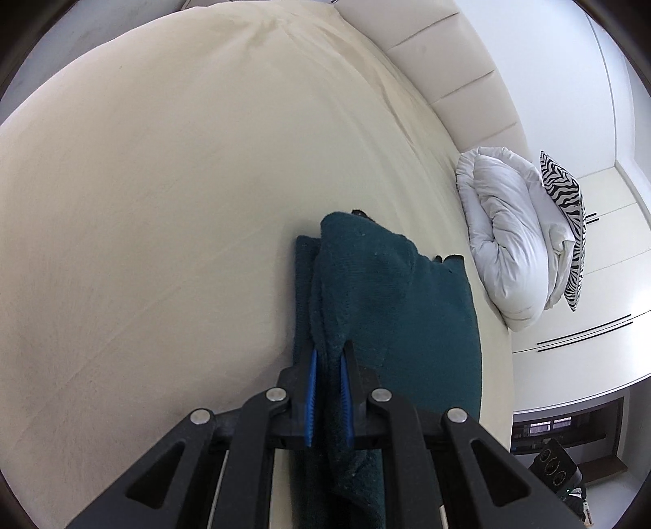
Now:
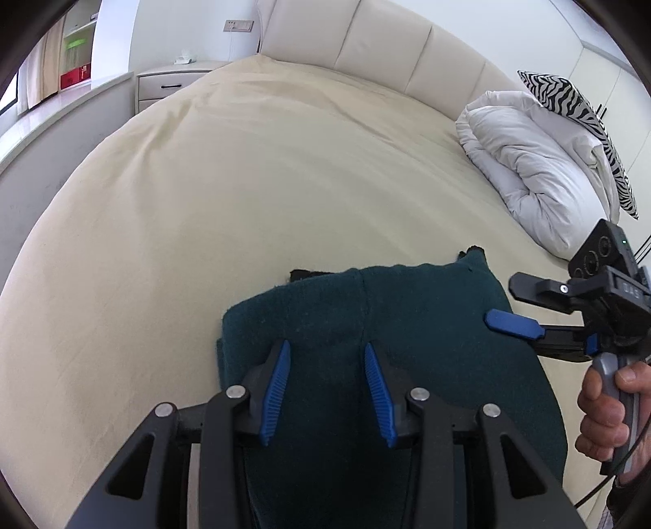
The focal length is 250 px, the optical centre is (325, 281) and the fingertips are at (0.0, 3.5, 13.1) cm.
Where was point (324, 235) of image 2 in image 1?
[370, 199]
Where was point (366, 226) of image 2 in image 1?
[393, 207]
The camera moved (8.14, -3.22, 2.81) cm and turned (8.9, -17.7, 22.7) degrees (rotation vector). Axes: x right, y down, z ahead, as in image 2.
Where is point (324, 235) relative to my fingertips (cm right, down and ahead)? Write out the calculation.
Match in image 1: (370, 199)
Lens distortion: small
With the camera's turn undone = (370, 199) rotated by (-8.9, 17.7, -22.7) degrees = (420, 208)
Disparity in x = 420 - 324 = 96 px
Pixels from centre = 420 - 325 = 95 px
Depth = (focal length * move right - pixels from centre * move ahead) / disparity = (250 * 8.14 - 95 * 2.81) / 96 = (2035 - 266.95) / 96 = 1768.05 / 96 = 18.4 cm
Right of the camera = (x - centre x) * depth / focal length = (324 - 325) * 18.4 / 250 = -0.1 cm
Down from the camera = (y - centre y) * depth / focal length = (235 - 281) * 18.4 / 250 = -3.4 cm
From the fingertips = (right, down, depth) - fingertips = (-0.1, -3.4, 18.4) - (0.0, 3.5, 13.1) = (-0.1, -6.9, 5.3) cm
Between the fingers? no
